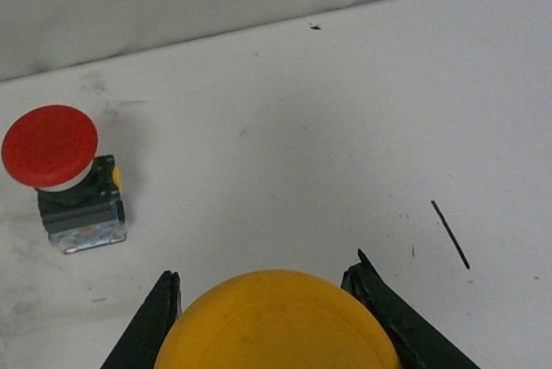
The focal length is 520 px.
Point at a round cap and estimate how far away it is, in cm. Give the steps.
Location: (49, 145)
Opposite edges: (5, 140), (96, 152)
Size in the image = √((96 − 5)² + (152 − 140)²) = 92 px
Physical size ≈ 3.7 cm
Distance = focal length × physical size / size in the image = 520 × 3.7 / 92 = 20.9 cm
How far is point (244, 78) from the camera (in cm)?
31.3
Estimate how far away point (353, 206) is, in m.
0.264
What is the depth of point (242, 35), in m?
0.332
